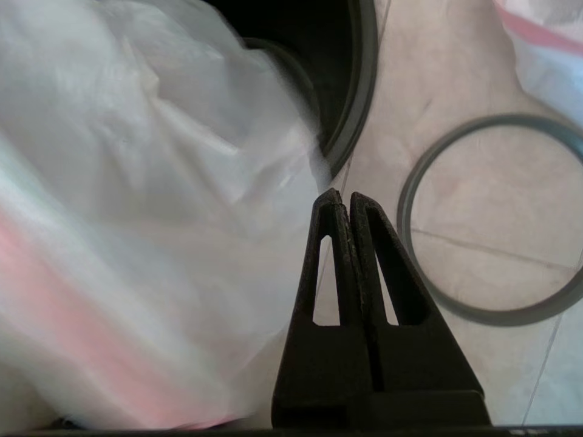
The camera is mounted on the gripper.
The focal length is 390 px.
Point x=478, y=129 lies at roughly 44.5 cm from the camera.
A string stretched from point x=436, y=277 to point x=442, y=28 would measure 29.8 cm.
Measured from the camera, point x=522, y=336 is 47.3 cm away.
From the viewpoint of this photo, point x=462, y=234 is 46.8 cm away.
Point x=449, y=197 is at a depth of 46.3 cm.
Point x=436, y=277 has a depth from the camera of 48.1 cm.
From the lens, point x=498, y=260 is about 46.6 cm away.
